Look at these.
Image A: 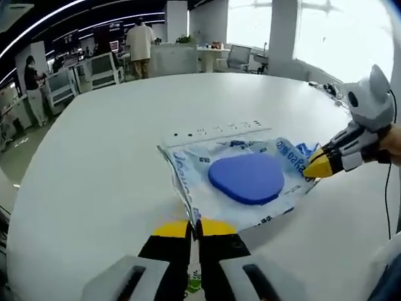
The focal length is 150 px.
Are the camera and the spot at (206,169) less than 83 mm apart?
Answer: no
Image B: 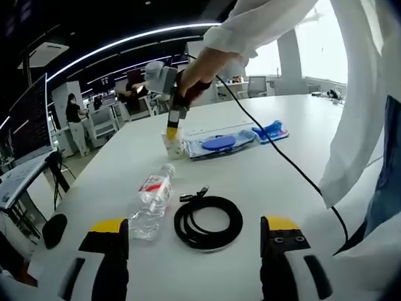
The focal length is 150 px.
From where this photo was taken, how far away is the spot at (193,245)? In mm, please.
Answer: Close to 191 mm.
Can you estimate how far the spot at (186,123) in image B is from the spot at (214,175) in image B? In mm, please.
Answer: About 484 mm, straight-line.
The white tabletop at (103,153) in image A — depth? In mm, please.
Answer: Maybe 289 mm.
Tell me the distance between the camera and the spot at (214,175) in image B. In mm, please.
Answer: It's 349 mm away.
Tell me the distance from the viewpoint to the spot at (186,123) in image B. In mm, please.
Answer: Roughly 778 mm from the viewpoint.
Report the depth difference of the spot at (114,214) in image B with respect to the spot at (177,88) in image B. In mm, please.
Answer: Close to -51 mm.
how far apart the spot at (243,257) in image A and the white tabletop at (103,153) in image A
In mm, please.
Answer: Approximately 331 mm.
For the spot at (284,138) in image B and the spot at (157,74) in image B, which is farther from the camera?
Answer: The farther one is the spot at (284,138) in image B.
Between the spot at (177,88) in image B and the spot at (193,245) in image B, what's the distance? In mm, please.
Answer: Close to 305 mm.
